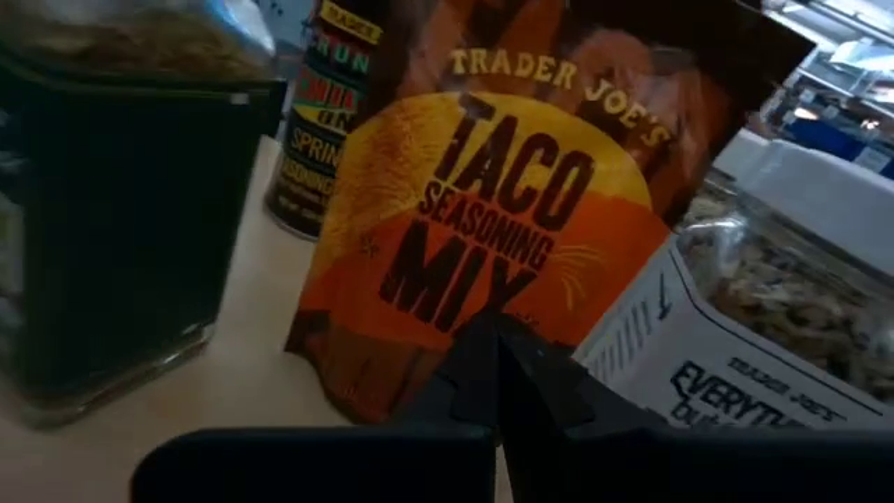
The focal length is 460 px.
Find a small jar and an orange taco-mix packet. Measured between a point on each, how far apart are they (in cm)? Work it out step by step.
Small jar: pixel (789, 259), depth ≈ 8.7 cm
Orange taco-mix packet: pixel (553, 109), depth ≈ 8.7 cm
Gap in the image plane ≈ 5.4 cm
Depth gap = 8.7 − 8.7 = 0.0 cm
Distance = √(gap in the image plane² + depth gap²) = √(5.4² + 0.0²) = 5.4 cm
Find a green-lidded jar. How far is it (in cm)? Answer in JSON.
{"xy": [129, 148], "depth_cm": 7.2}
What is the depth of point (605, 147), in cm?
8.8
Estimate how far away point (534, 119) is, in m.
0.088
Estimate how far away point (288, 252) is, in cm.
17.1
